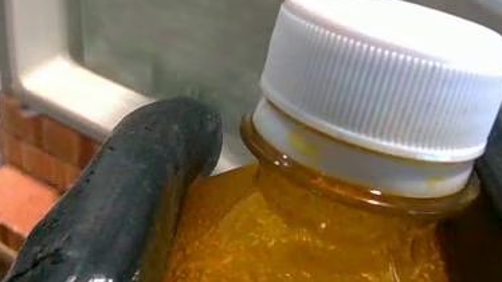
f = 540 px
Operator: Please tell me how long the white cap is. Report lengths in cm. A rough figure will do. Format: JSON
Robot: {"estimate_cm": 3}
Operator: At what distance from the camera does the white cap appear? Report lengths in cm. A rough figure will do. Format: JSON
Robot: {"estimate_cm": 6}
